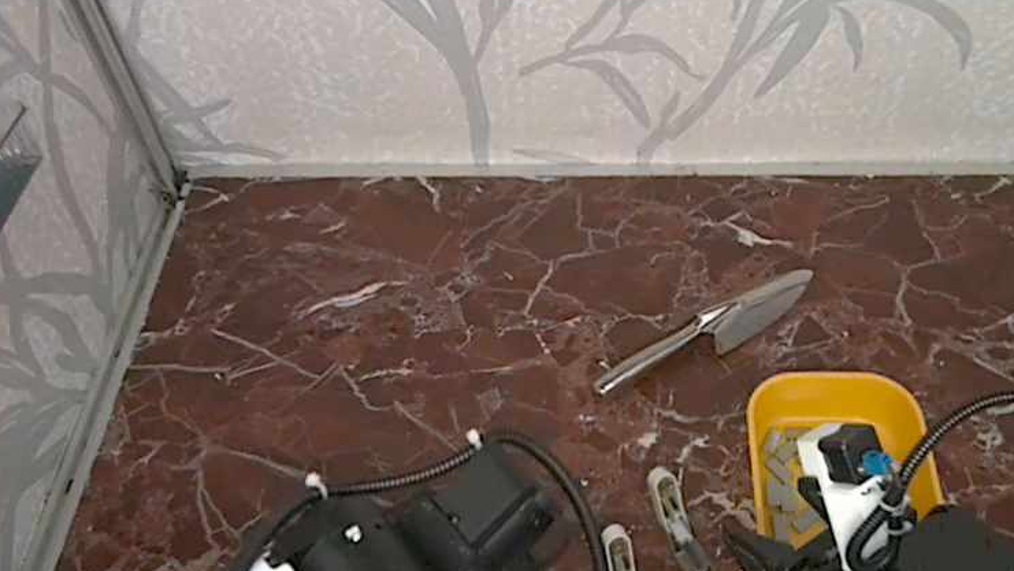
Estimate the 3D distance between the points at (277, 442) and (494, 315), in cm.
25.9
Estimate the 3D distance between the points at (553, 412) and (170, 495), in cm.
37.6
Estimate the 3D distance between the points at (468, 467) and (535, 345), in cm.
48.0
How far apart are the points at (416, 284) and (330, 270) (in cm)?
10.4
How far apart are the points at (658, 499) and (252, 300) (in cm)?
51.7
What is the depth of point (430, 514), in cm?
59.5
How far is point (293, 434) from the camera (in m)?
1.01
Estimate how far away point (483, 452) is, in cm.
60.7
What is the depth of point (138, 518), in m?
0.95
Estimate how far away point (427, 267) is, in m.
1.15
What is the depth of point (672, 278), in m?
1.14
